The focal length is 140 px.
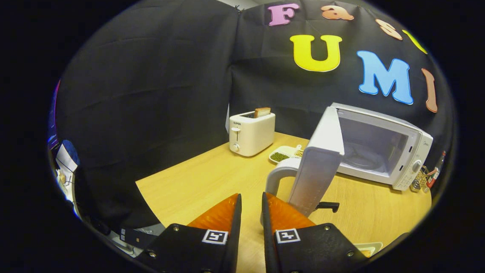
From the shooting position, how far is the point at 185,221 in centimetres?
23.7

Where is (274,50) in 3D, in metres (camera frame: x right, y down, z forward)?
(0.187, -0.620, 0.692)

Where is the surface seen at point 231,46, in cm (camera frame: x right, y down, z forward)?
(-8.9, -72.9, 78.5)

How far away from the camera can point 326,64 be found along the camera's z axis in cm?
55.0

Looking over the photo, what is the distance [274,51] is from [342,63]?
411mm

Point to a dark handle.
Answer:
(327, 205)

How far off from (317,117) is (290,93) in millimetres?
217

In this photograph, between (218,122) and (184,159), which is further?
(218,122)

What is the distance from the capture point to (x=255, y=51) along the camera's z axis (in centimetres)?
76.5

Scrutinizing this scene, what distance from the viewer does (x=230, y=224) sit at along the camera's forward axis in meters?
0.08

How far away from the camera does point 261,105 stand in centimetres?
86.3

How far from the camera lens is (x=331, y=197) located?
10.88 inches

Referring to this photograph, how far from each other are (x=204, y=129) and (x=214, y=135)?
0.10 metres

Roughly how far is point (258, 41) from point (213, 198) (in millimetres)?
1013

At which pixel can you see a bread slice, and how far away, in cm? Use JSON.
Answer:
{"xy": [262, 111], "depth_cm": 52.7}

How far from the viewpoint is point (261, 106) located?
34.00 inches

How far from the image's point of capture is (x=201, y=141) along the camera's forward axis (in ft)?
2.83

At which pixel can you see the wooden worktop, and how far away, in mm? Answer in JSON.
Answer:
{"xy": [197, 181], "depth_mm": 383}

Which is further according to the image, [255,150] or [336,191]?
[255,150]

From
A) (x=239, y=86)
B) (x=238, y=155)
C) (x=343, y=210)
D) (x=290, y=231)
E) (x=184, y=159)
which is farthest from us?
(x=239, y=86)
